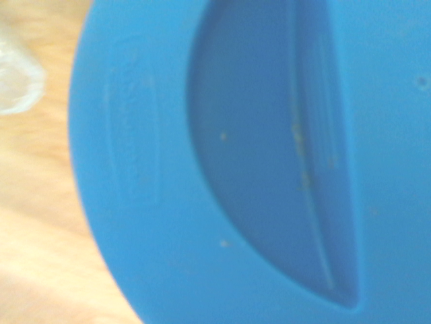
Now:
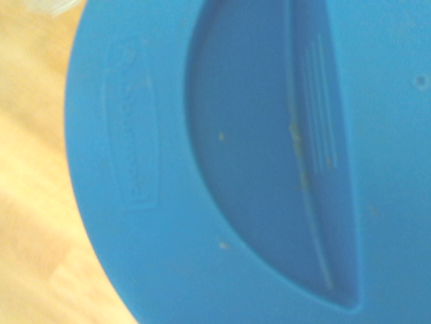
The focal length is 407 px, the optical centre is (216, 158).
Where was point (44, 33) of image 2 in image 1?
[35, 112]
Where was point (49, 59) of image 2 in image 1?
[44, 133]
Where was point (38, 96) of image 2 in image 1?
[39, 170]
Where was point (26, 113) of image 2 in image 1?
[32, 188]
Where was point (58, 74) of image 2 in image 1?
[54, 145]
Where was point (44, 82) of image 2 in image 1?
[42, 155]
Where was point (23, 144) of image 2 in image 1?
[33, 217]
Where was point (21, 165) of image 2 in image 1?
[34, 237]
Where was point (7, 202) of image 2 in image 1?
[28, 277]
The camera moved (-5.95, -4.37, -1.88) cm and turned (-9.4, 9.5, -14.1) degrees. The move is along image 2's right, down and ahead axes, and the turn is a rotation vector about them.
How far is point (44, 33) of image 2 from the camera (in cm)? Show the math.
Match in image 1: (35, 112)
Lens distortion: small
With the camera's turn undone = (35, 112) rotated by (9.4, -9.5, 14.1) degrees = (-35, -24)
Disparity in x = -35 − 44 = -79 px
Pixels from centre = -35 − 216 = -251 px
Depth = (focal length × move right − pixels from centre × move ahead) ÷ disparity = (407 × (-5.95) − (-251) × (-1.88)) ÷ (-79) = (-2421.65 − 471.88) ÷ (-79) = -2893.53 ÷ (-79) = 36.6 cm
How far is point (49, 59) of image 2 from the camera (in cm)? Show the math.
Match in image 1: (44, 133)
Lens distortion: small
With the camera's turn undone = (44, 133) rotated by (9.4, -9.5, 14.1) degrees = (-28, 4)
Disparity in x = -28 − 49 = -77 px
Pixels from centre = -28 − 216 = -244 px
Depth = (focal length × move right − pixels from centre × move ahead) ÷ disparity = (407 × (-5.95) − (-244) × (-1.88)) ÷ (-77) = (-2421.65 − 458.72) ÷ (-77) = -2880.37 ÷ (-77) = 37.4 cm
